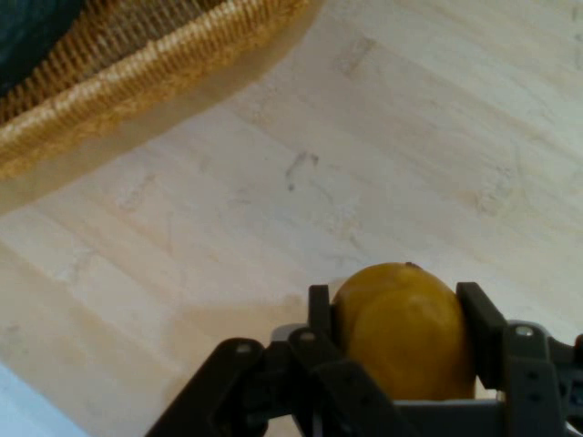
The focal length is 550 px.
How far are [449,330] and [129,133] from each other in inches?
7.19

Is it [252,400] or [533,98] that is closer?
[252,400]

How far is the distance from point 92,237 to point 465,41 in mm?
197

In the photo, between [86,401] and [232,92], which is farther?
[232,92]

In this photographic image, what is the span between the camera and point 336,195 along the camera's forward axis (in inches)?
9.85

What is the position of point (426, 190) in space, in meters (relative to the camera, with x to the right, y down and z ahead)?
(0.060, -0.012, 0.247)

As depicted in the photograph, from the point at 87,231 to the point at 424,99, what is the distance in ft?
0.551

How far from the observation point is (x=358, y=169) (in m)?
0.252

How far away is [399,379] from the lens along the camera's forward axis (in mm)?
145

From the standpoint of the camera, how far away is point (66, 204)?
0.261 m

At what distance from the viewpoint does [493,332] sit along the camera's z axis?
0.469 feet

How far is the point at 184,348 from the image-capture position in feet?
0.789

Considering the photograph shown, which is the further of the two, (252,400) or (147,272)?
(147,272)

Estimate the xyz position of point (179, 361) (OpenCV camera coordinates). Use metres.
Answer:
(-0.048, 0.062, 0.239)

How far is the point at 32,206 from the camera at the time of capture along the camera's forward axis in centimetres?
26.2

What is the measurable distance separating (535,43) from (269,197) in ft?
0.469

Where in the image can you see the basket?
[137,83]

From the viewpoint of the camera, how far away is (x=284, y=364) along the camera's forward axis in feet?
0.429

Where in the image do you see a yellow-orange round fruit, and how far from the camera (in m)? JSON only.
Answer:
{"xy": [406, 333], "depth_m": 0.148}
